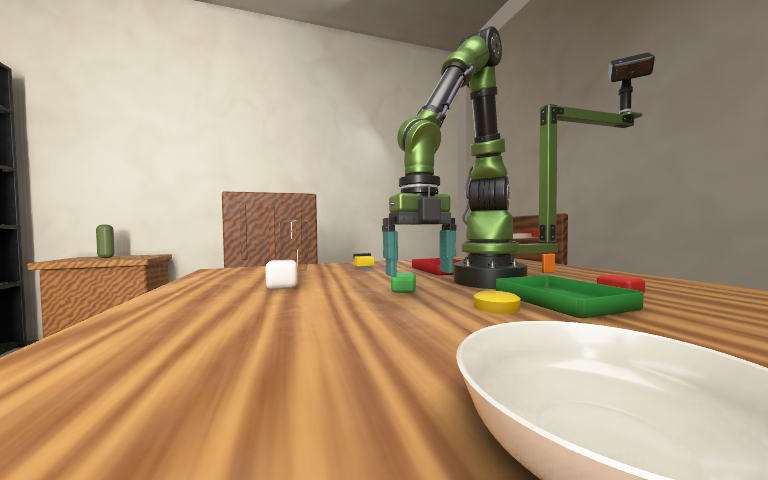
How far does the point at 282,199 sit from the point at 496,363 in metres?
1.550

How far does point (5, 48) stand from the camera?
240.2 centimetres

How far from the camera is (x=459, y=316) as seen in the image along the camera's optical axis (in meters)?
0.452

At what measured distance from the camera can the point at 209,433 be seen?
0.197 metres

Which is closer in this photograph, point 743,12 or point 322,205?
point 743,12

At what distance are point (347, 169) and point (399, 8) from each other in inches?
65.08

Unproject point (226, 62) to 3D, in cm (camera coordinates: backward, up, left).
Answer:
(-289.8, 174.2, 154.6)

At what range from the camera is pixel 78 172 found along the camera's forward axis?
2.572 m

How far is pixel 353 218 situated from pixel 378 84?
156.4cm

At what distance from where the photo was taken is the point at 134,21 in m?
2.660

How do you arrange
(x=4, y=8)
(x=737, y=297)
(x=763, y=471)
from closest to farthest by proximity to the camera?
(x=763, y=471) → (x=737, y=297) → (x=4, y=8)

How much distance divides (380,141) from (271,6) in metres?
1.645

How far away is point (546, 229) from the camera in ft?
2.635

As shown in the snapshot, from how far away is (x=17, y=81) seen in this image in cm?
243.1

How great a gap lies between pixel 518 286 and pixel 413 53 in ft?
12.299

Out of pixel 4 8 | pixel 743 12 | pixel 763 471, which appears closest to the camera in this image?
pixel 763 471

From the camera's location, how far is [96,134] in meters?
2.602

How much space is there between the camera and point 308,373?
0.912 ft

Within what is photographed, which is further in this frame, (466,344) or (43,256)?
(43,256)

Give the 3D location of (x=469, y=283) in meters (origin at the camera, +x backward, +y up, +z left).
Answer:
(-0.674, -0.099, -0.195)

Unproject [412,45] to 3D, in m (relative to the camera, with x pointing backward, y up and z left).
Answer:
(-3.495, 2.303, -0.337)

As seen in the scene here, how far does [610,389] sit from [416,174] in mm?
358

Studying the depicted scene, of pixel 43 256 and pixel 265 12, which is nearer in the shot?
pixel 43 256
